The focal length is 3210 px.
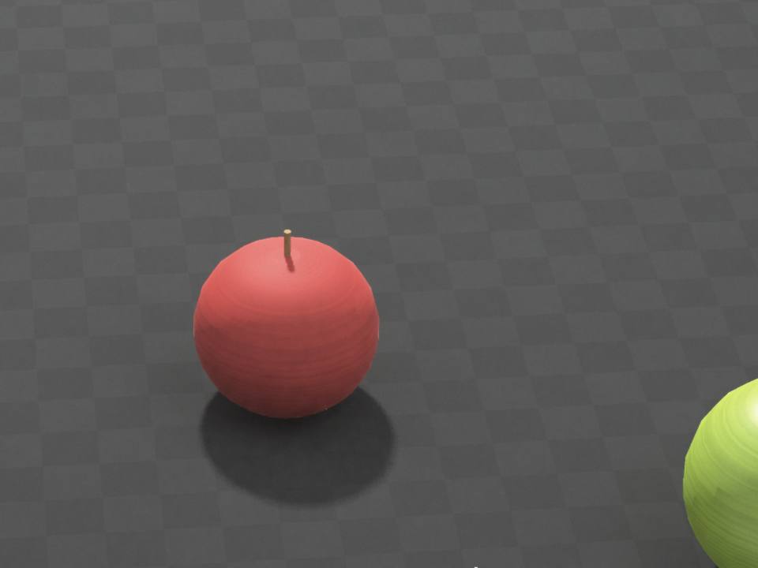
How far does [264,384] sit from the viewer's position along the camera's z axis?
1.146m

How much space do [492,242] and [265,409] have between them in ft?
0.536

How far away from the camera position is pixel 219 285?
3.787 feet

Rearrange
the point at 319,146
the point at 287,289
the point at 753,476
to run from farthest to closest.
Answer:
the point at 319,146 > the point at 287,289 > the point at 753,476

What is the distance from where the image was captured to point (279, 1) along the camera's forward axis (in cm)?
144.6

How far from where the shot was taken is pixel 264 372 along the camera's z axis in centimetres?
114.3

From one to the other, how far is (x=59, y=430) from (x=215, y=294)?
0.078m

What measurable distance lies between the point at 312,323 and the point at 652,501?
0.136 m

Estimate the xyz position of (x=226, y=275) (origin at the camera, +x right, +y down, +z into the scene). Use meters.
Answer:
(-0.055, -0.003, 1.155)

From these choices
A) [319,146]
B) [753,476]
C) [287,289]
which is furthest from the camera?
[319,146]

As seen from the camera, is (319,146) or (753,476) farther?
(319,146)

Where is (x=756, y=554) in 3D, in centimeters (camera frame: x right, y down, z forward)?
(12.5, 9.0, 106.4)

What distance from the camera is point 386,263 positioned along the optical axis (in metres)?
1.268

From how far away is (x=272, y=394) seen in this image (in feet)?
3.769

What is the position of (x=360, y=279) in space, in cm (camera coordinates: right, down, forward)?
(-0.7, -0.2, 116.3)

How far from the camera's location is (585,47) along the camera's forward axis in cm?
141.8

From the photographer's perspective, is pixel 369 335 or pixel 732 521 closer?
pixel 732 521

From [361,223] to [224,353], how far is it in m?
0.159

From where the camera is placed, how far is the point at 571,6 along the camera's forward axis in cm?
145.0

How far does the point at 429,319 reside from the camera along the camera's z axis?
1235mm

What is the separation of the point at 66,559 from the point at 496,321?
0.216m

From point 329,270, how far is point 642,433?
131 millimetres
